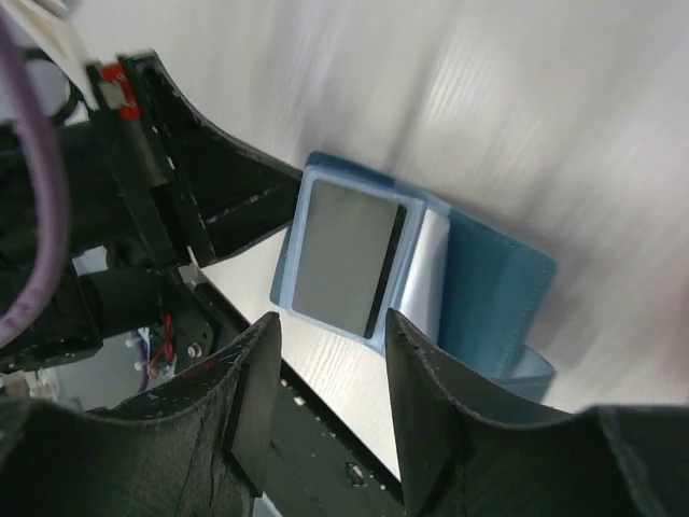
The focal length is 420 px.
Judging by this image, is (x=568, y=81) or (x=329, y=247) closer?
(x=568, y=81)

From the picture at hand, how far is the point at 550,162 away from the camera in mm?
180

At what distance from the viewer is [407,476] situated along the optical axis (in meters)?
0.100

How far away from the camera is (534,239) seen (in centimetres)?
19.0

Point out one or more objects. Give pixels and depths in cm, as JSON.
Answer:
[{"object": "holder", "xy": [494, 292], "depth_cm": 20.3}, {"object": "grey card", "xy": [345, 259], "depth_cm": 22.8}]

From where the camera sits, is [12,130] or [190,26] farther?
[190,26]

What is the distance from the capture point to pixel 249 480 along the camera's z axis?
9.0cm

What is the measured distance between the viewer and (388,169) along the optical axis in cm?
23.2

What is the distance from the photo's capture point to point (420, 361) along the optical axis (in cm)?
9.8

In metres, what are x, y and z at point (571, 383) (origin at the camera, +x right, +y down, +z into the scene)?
(0.104, 0.056, 0.192)

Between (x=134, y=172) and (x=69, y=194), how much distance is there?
3.0 cm

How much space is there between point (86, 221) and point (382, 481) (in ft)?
0.769

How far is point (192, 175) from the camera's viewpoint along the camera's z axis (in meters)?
0.198

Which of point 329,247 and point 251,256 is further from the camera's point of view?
point 251,256

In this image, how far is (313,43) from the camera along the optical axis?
0.811ft

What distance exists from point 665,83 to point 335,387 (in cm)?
24.0

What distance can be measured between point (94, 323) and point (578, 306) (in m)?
0.350

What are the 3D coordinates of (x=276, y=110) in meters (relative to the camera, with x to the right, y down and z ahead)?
(-0.045, -0.100, 0.277)
